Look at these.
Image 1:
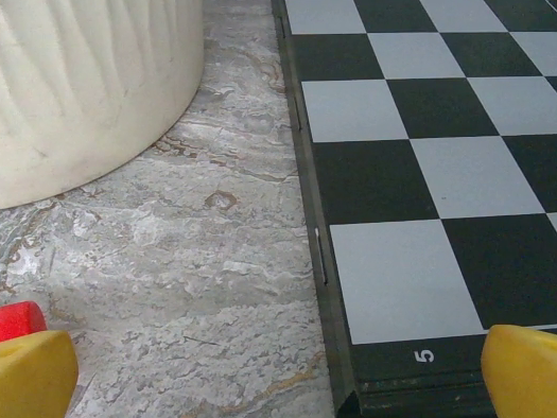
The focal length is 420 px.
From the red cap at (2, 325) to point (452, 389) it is thirteen centimetres.
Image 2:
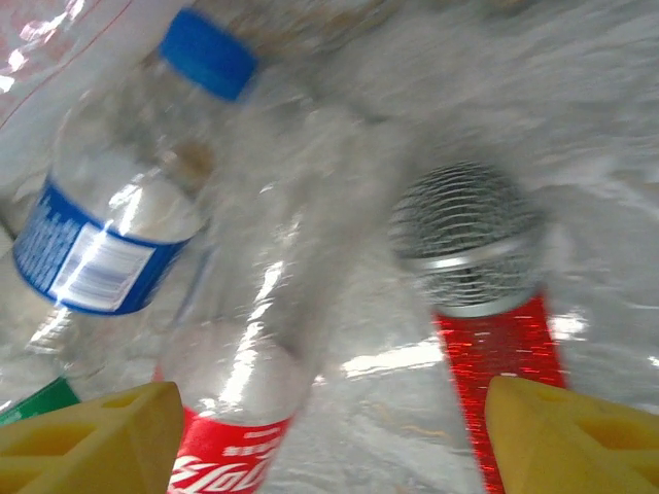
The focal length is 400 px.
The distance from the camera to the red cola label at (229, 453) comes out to fifteen centimetres.
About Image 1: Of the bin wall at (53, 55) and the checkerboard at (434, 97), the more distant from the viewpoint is the checkerboard.
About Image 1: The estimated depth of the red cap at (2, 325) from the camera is thirteen centimetres.
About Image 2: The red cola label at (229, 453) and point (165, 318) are nine centimetres apart.
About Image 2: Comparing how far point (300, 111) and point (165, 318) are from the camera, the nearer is point (300, 111).
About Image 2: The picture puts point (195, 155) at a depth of eighteen centimetres.
